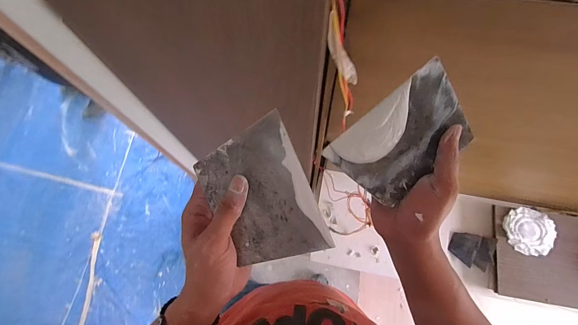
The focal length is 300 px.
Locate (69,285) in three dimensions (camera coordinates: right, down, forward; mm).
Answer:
(-1443, 814, 1985)

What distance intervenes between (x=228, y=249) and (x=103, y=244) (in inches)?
85.80

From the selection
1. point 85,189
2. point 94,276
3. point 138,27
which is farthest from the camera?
point 85,189

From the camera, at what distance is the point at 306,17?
1.359 ft

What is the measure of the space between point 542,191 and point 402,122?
1.446 m

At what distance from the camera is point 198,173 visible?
301 mm

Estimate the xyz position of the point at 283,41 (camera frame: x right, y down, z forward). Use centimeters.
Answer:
(-0.8, -19.1, 47.4)

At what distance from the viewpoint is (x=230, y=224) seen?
0.912ft

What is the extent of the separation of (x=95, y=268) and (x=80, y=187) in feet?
2.043

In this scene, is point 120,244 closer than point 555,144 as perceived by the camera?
No

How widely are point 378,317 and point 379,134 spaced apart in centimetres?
132.6

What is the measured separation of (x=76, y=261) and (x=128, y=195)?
53.9 centimetres

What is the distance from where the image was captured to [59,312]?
1.963 meters

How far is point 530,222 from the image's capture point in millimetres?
1197

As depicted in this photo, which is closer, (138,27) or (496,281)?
(138,27)

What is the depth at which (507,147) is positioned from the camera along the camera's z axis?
147.0 cm

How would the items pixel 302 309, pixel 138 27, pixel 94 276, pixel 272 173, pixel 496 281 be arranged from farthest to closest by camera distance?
pixel 94 276 → pixel 496 281 → pixel 138 27 → pixel 302 309 → pixel 272 173

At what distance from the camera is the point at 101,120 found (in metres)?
2.289

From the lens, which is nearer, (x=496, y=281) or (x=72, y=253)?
(x=496, y=281)

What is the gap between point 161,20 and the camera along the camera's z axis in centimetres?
48.1

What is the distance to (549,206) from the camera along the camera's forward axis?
1.309 metres

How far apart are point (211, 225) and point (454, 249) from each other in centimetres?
127.3

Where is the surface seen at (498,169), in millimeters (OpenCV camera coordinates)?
(1051, 37, 1495)
